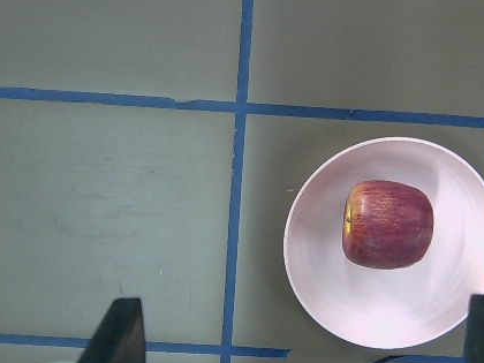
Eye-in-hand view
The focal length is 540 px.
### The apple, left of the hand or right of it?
Right

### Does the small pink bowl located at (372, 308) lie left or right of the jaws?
Right

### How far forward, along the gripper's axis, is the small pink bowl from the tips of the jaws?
33.0 centimetres

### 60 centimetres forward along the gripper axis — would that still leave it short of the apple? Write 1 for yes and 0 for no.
0

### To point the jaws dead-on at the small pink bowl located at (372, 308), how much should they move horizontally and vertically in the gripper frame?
Right: 8.3 centimetres, then down: 15.4 centimetres

